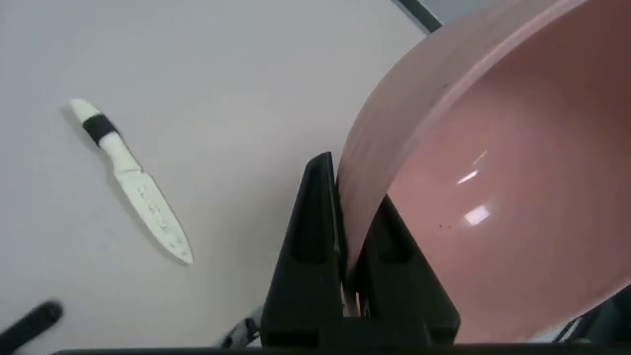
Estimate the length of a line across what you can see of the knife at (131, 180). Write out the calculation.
True span ≈ 2.5 cm
Opposite edges: (122, 187), (146, 172)
Apparent span = √((146 - 122)² + (187 - 172)²) = 28 px
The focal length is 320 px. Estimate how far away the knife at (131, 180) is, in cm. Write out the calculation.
Depth = focal length · true span / apparent span = 320 · 2.5 / 28 = 28.6 cm
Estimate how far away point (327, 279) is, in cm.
6.8
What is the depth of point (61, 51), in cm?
36.0
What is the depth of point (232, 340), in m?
0.282
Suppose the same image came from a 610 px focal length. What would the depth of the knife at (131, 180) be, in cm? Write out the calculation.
Depth = focal length · true span / apparent span = 610 · 2.5 / 28 = 54.5 cm
